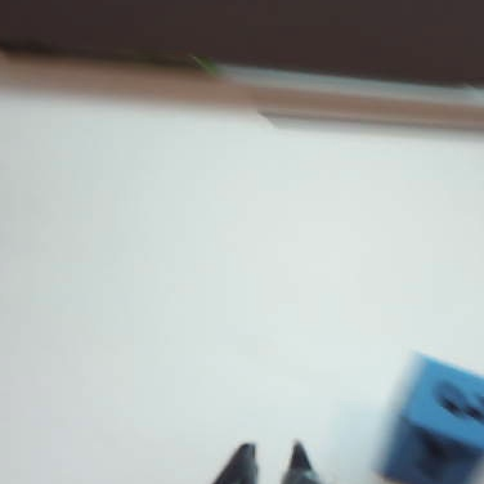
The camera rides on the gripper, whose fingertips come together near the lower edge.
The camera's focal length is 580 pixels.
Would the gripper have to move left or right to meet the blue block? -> Right, I think.
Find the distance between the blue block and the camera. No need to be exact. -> About 0.31 m from the camera.
